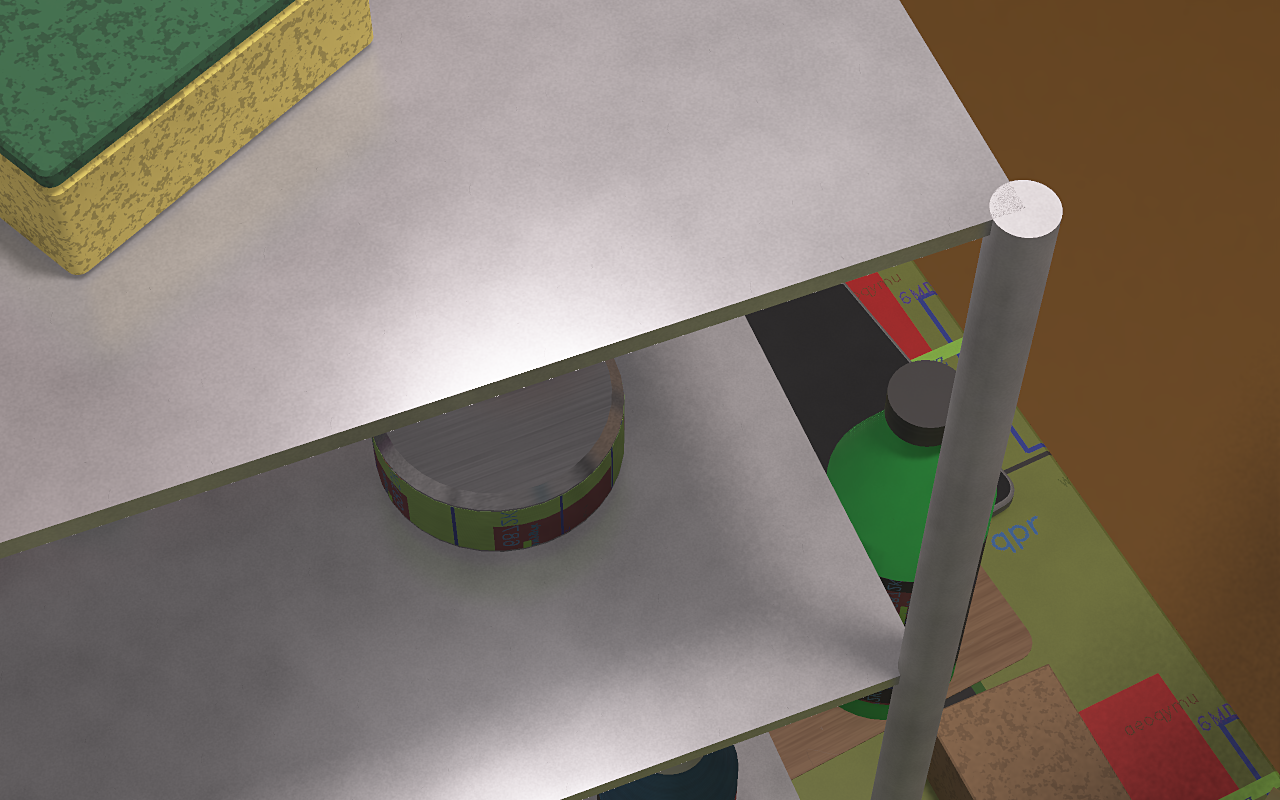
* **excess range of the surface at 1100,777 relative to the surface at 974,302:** 38cm
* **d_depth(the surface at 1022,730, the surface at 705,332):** 14cm
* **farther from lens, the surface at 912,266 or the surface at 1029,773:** the surface at 912,266
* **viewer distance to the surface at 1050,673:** 103cm
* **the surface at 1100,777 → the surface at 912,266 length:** 30cm
